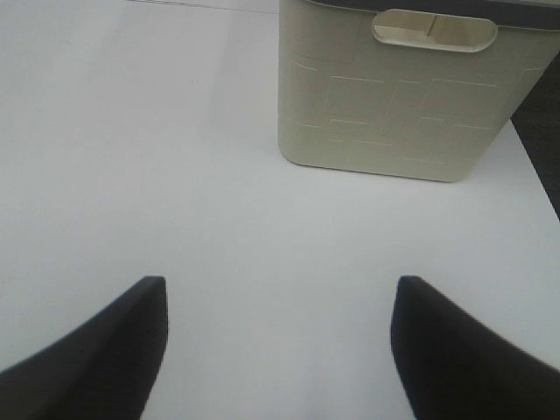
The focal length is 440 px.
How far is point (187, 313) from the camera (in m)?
0.37
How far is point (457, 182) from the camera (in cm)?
47.8
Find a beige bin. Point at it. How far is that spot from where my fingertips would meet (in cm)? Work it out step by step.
Where the fingertips would meet: pixel (280, 308), depth: about 12.0 cm
Beige bin: pixel (397, 97), depth: about 37.6 cm
Forward = object depth - fingertip depth = 37.6 - 12.0 = 25.6 cm
Right of the fingertips: about 10.0 cm
Down from the fingertips: about -11.5 cm
Distance = sqrt(forward^2 + right^2 + down^2) = sqrt(25.6^2 + 10.0^2 + (-11.5)^2) = 29.8 cm
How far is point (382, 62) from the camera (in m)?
0.35
